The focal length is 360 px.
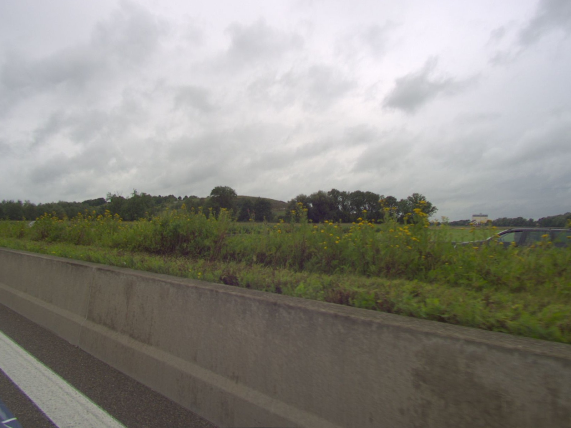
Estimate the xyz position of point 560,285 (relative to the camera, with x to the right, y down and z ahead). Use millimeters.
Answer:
(2172, 547, 2973)

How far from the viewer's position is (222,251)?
223 inches

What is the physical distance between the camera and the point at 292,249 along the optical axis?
15.1ft

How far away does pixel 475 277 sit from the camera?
3.43m

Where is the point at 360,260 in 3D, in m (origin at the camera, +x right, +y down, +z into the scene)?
(0.91, 0.55, 4.43)

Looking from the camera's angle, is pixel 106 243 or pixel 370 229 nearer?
pixel 370 229

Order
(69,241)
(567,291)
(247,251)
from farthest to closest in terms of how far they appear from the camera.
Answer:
(69,241), (247,251), (567,291)

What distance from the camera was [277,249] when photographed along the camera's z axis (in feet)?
15.7

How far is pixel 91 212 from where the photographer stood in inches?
349

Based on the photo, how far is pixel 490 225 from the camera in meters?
4.09

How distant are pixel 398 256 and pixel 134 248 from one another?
207 inches

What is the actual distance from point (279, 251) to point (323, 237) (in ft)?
2.24

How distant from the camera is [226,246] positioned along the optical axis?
18.3 feet

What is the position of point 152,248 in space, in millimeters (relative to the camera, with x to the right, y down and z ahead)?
(-2520, 637, 6567)

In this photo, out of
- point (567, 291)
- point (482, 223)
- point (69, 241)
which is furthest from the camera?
point (69, 241)

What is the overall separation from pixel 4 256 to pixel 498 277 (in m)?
7.89

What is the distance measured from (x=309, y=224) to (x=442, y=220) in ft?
6.68

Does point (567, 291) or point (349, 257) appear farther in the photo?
point (349, 257)

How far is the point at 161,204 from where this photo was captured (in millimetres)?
6874

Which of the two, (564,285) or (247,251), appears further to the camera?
(247,251)

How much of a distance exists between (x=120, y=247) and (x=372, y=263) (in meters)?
5.38

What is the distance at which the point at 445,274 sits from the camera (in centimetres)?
362

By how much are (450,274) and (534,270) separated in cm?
64
